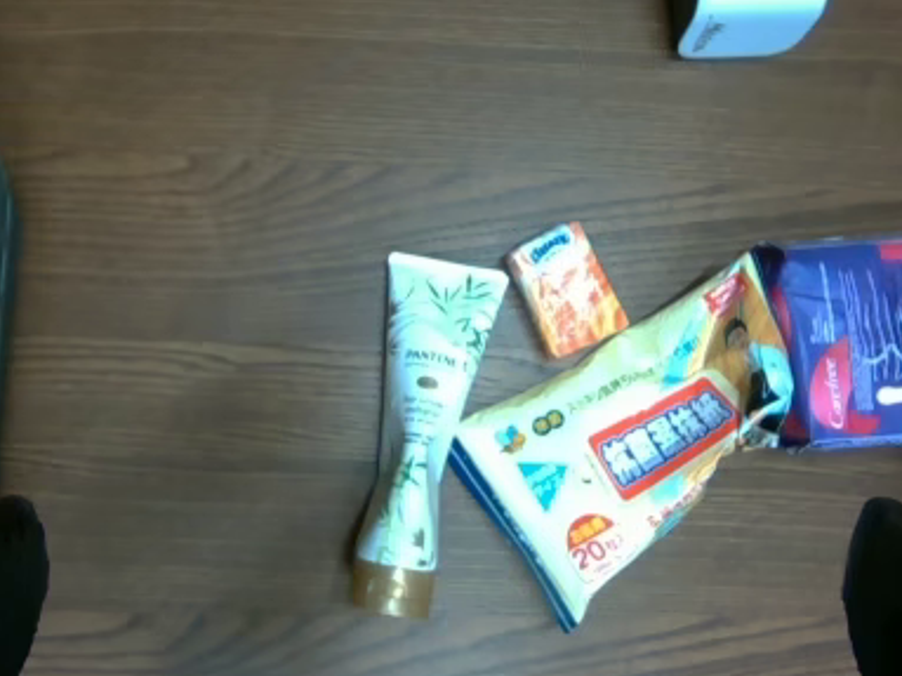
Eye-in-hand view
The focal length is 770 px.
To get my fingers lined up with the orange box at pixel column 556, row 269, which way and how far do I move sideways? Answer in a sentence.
It's 3.1 inches right.

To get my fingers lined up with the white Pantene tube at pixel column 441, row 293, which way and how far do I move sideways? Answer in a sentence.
It's 0.2 inches right.

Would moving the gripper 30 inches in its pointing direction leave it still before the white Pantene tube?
no

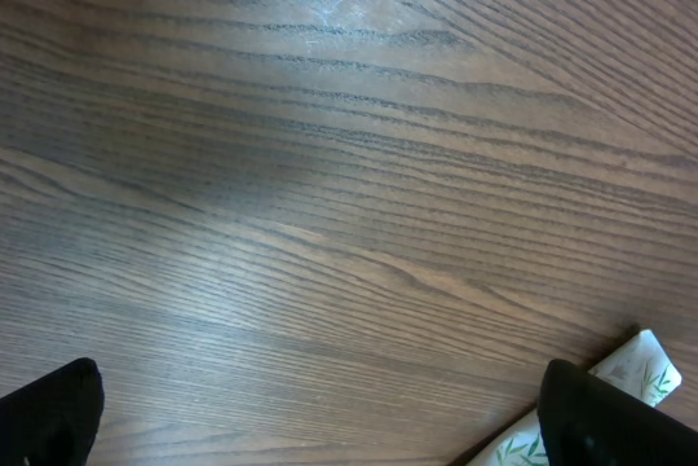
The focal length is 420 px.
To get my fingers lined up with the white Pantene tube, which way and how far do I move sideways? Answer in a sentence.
It's 9.7 inches right.

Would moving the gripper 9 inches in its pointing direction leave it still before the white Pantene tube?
no

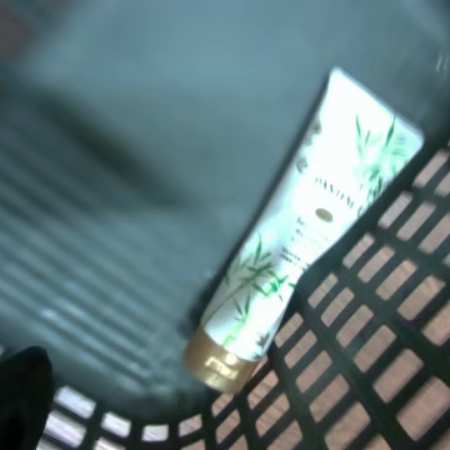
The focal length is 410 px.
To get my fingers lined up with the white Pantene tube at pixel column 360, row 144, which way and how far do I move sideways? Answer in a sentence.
It's 2.6 inches right.

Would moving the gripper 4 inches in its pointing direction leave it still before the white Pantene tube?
yes

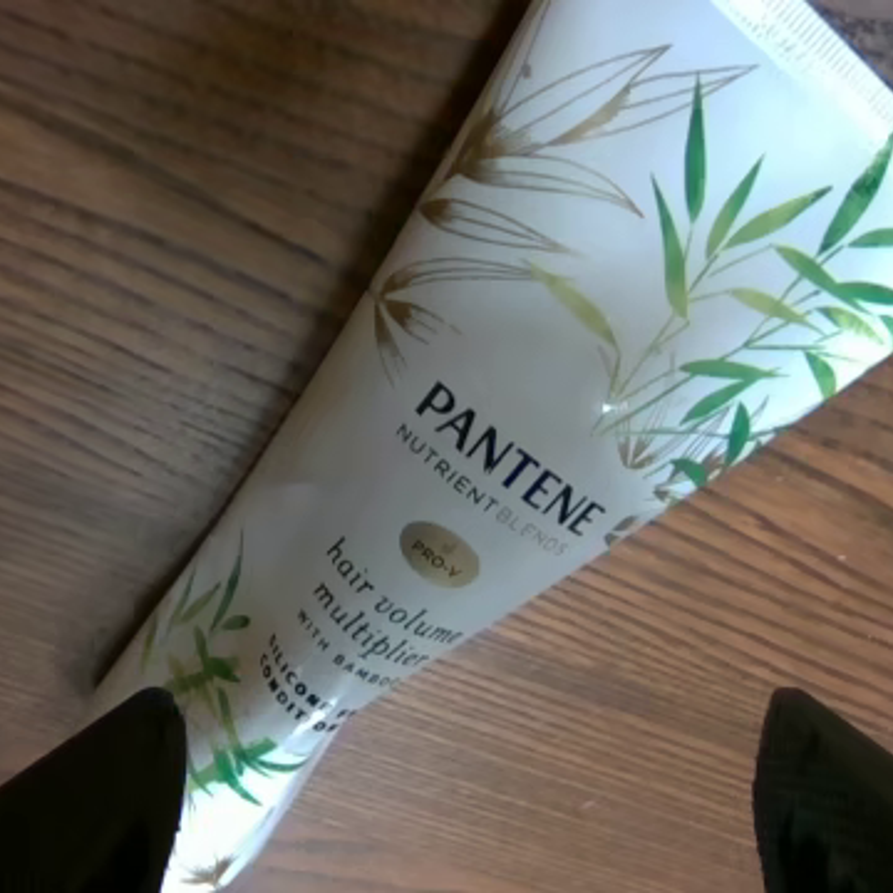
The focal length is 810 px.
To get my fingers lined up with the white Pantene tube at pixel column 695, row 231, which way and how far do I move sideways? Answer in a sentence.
It's 1.3 inches right.

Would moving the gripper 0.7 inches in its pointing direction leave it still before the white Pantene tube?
yes

